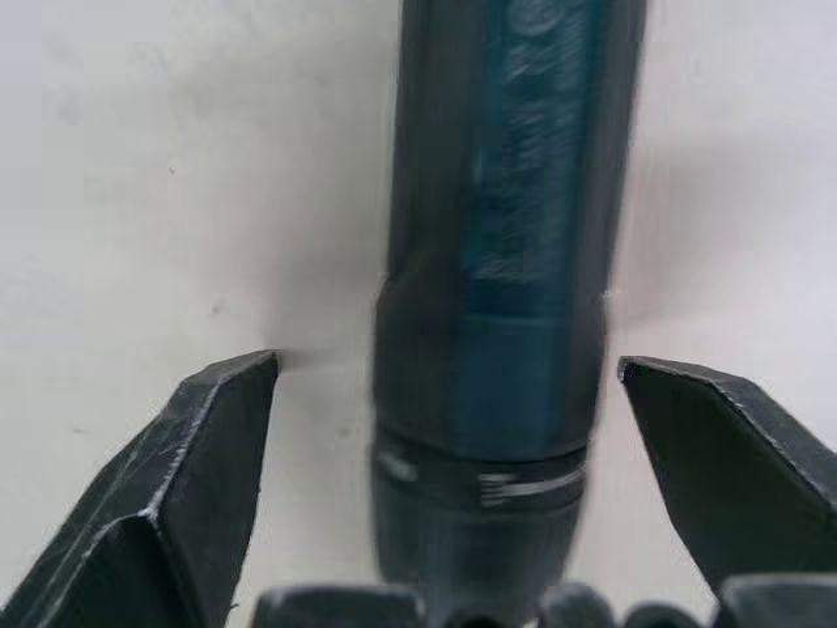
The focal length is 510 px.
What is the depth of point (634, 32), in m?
0.072
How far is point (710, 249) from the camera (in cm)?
9.5
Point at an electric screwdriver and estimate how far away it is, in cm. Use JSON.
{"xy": [515, 88], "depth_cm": 6.5}
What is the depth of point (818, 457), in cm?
6.3
